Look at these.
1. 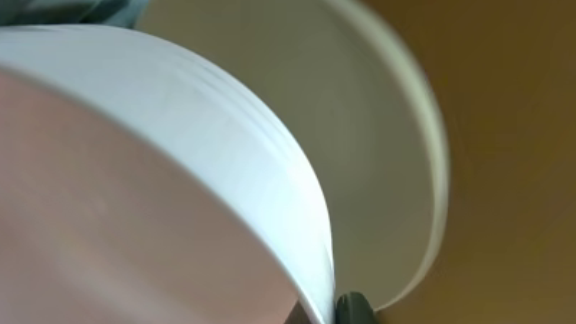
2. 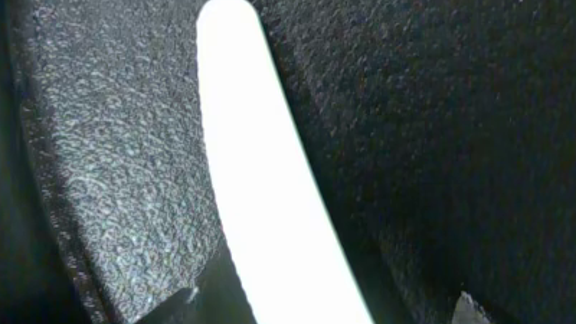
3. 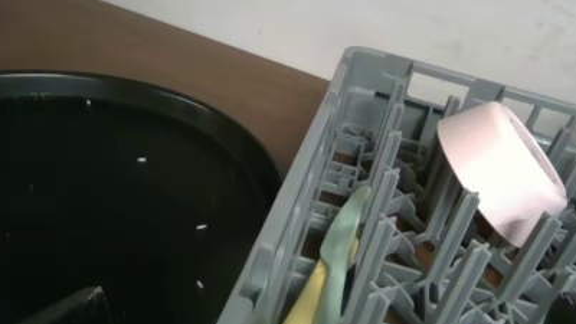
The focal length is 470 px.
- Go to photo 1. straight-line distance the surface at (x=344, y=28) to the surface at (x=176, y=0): 10.0 cm
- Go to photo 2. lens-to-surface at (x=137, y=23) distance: 8.8 cm
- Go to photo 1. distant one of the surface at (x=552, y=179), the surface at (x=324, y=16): the surface at (x=552, y=179)
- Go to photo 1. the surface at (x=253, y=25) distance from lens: 23.0 cm
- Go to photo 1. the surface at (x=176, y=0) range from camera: 24.2 cm
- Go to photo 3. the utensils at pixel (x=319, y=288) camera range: 28.5 cm
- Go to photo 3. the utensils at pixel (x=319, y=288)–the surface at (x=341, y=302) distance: 1.6 cm
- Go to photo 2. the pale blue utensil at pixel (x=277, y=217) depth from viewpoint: 9.3 cm
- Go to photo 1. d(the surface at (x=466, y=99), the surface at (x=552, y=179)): 13.1 cm
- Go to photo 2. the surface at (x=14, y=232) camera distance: 9.4 cm
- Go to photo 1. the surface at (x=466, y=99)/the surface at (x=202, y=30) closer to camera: the surface at (x=202, y=30)
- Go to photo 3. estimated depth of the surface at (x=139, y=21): 70.3 cm
